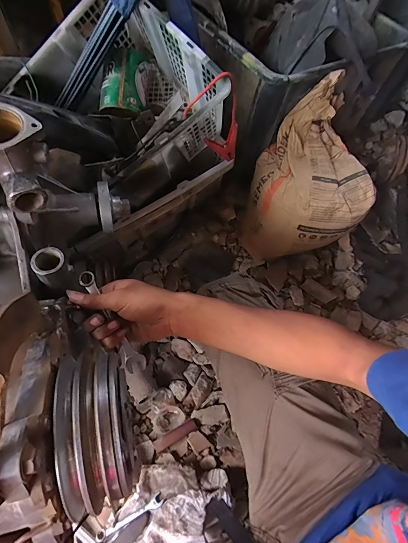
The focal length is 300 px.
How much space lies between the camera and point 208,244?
91.6cm

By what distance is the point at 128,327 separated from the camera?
38.5cm

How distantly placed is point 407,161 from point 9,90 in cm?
98.1

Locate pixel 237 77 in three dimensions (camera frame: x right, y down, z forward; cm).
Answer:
(8.0, -46.8, 73.1)

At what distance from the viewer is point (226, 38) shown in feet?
2.246

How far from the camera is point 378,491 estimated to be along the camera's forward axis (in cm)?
38.0

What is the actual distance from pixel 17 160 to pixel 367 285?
32.97 inches

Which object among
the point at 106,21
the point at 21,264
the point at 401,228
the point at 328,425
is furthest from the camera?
the point at 401,228

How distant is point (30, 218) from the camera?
1.114ft

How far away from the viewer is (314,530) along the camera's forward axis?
0.371 metres

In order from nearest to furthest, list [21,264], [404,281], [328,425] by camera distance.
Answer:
[21,264]
[328,425]
[404,281]

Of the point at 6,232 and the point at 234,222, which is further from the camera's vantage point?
the point at 234,222

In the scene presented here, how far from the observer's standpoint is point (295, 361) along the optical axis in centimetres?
39.2

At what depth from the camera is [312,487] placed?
419 millimetres

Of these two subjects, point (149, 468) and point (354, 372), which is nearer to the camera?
point (354, 372)

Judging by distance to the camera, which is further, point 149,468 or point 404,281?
point 404,281

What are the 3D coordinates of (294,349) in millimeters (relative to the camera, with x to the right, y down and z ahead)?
(116, 100, 388)

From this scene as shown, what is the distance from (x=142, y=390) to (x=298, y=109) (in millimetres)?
773

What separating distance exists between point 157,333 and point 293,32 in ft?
2.502

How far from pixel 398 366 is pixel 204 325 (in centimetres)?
21.4

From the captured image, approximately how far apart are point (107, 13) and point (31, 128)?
439 mm

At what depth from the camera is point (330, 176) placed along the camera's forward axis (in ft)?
2.428

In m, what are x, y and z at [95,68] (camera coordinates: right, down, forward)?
(-0.225, -0.419, 0.626)
